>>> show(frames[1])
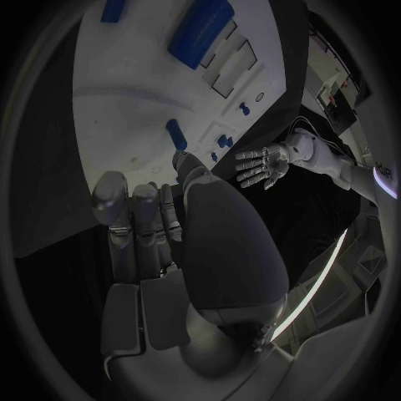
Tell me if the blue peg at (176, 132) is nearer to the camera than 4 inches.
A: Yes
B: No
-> B
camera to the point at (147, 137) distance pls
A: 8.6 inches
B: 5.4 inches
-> B
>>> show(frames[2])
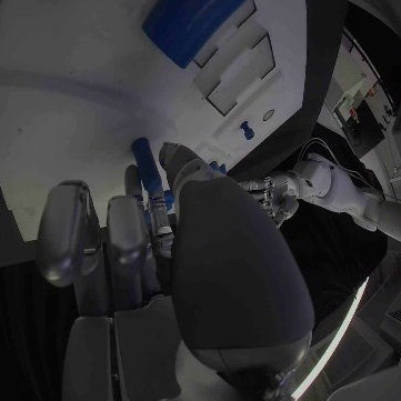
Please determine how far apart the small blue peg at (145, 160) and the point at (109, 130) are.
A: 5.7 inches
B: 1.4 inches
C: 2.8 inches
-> B
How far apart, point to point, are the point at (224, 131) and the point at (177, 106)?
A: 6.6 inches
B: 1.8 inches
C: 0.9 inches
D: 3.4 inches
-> D
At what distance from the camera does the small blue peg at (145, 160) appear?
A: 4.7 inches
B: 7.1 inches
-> A
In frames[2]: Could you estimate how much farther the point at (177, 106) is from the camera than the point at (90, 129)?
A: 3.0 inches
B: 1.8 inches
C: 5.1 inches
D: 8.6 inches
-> B
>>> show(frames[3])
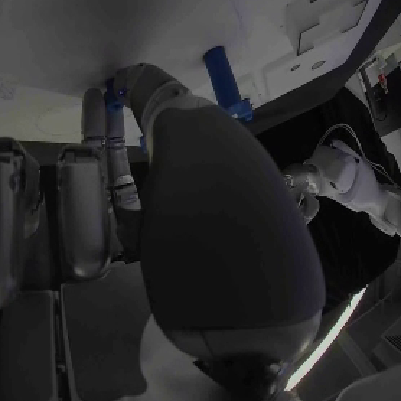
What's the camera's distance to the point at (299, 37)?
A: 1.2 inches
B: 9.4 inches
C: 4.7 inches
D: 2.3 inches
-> C
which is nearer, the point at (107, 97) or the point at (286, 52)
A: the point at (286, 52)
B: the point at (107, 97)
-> B
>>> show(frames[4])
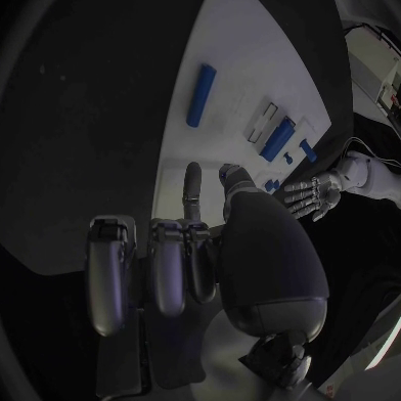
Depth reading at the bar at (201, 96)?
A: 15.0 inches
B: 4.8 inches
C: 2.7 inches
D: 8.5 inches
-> B
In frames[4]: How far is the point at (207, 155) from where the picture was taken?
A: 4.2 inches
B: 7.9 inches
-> B
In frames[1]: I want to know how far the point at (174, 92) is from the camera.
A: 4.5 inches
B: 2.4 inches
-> A
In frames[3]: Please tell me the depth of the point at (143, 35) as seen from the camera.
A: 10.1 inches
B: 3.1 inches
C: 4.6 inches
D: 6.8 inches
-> B
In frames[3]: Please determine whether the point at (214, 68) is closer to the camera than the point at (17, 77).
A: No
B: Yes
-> A
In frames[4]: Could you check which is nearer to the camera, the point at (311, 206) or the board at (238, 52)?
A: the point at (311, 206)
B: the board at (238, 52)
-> B
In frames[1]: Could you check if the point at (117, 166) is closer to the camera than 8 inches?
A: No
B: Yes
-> B
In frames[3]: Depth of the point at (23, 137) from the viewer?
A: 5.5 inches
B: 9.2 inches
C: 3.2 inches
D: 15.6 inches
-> A
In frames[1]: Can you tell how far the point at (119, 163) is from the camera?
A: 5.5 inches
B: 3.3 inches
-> A
